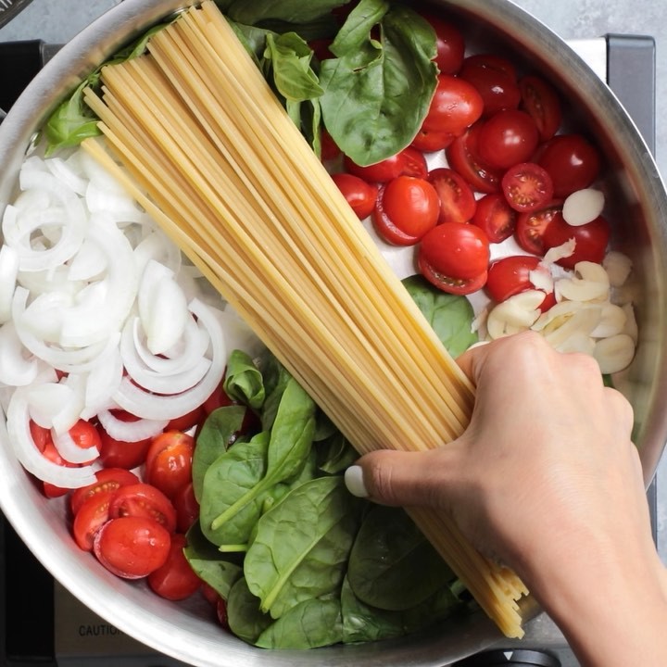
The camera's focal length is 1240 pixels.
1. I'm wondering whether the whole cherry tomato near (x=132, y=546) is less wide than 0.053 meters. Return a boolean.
True
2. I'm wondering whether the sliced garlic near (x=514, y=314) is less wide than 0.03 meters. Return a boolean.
True
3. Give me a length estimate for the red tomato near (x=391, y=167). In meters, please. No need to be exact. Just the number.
0.03
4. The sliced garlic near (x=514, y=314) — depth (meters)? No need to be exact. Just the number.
0.52
